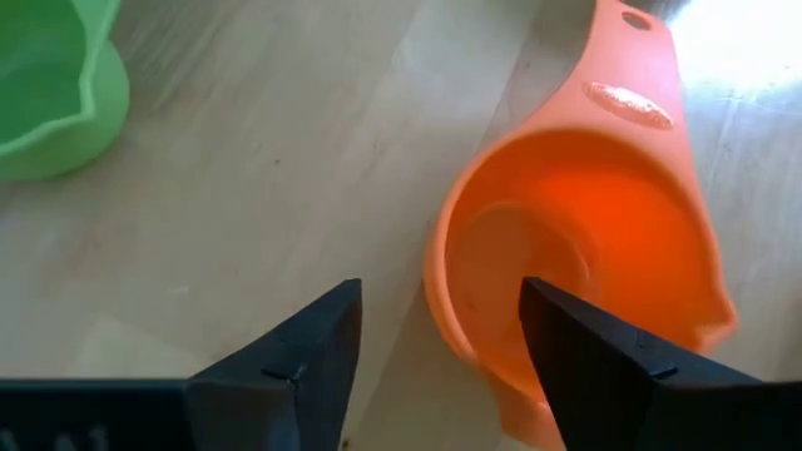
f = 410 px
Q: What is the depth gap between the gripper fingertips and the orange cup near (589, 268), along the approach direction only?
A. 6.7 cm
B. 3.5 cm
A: B.
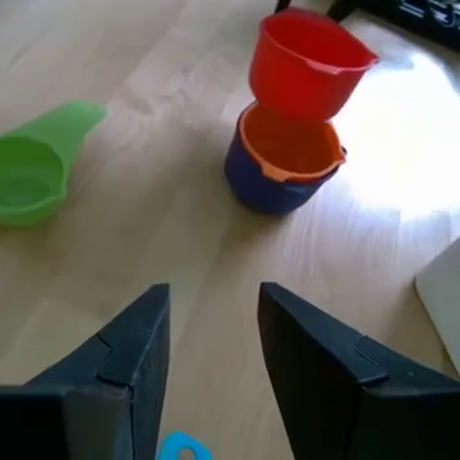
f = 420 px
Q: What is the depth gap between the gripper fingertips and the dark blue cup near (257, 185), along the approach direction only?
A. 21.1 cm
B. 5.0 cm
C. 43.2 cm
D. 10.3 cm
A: A.
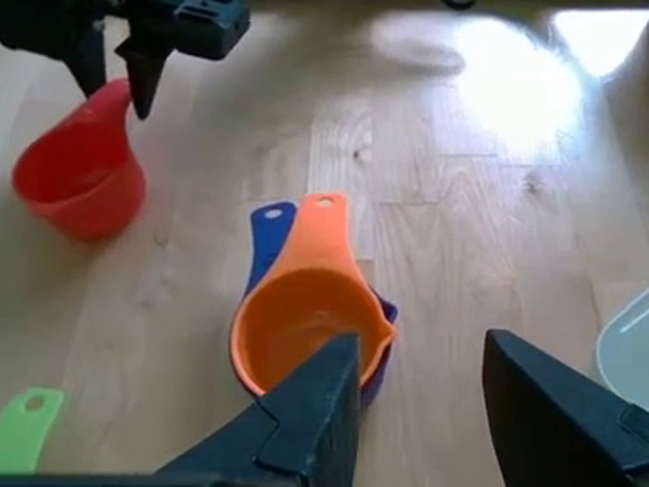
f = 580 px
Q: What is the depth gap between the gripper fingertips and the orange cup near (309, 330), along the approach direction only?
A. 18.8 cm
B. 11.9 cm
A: A.
